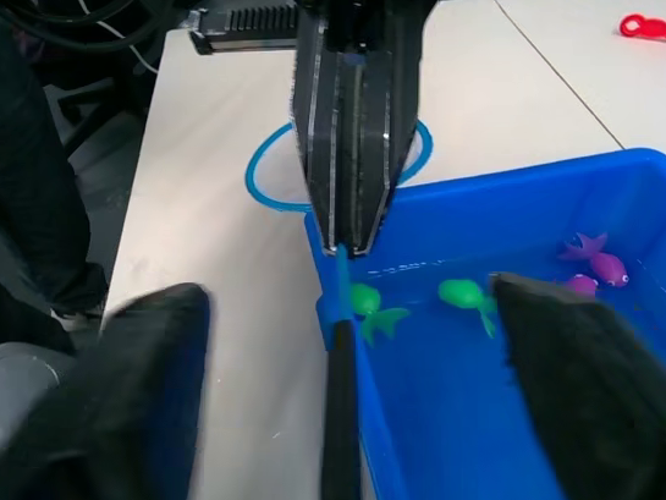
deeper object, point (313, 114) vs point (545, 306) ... Point (313, 114)
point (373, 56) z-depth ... 5 inches
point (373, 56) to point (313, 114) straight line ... 1 inch
